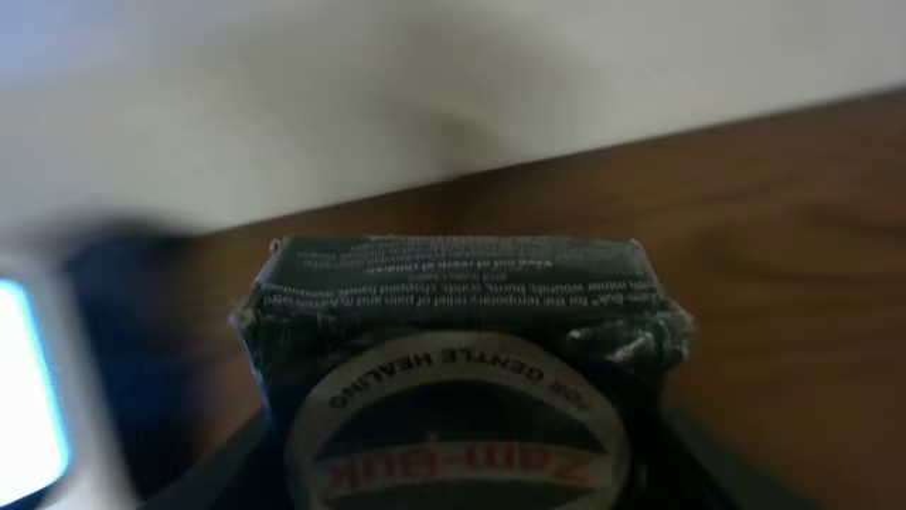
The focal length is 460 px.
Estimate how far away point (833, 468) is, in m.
0.220
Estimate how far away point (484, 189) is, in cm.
27.8
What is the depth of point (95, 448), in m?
0.217
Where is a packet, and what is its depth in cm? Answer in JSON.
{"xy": [463, 356], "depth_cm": 5.9}
